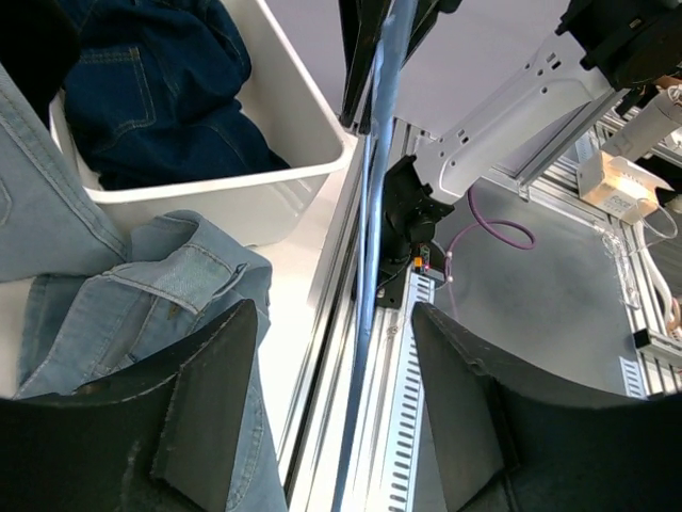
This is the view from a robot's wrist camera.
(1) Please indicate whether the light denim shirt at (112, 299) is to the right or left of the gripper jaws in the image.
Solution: Left.
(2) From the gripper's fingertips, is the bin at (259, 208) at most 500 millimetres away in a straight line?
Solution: Yes.
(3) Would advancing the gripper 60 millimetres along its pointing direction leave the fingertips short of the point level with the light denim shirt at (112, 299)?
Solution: Yes.
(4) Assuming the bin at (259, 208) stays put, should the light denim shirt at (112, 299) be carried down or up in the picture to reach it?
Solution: Up.
